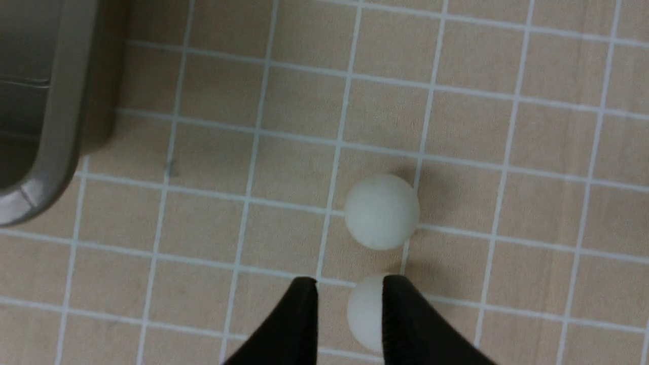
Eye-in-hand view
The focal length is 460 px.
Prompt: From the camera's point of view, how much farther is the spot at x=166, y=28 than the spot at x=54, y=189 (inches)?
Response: 3.4 in

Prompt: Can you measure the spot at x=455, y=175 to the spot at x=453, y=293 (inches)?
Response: 2.7 in

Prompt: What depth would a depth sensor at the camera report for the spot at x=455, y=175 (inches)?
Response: 10.4 in

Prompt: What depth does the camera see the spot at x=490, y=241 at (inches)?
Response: 10.4 in

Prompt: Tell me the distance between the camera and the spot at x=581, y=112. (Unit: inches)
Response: 10.3 in

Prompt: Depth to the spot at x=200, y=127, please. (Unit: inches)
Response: 10.4 in

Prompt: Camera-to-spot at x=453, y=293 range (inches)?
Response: 10.5 in

